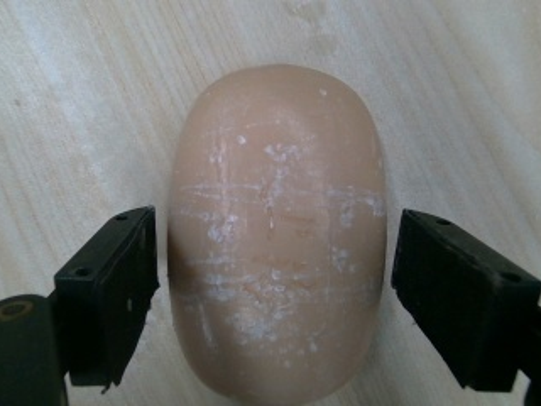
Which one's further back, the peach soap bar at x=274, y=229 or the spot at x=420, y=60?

The spot at x=420, y=60.

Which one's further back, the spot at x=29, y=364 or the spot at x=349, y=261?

The spot at x=349, y=261.

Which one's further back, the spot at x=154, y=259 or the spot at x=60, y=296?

The spot at x=154, y=259.

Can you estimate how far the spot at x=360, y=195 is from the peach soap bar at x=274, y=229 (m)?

0.020 metres.

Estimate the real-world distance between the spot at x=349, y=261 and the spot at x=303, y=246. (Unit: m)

0.011 metres.

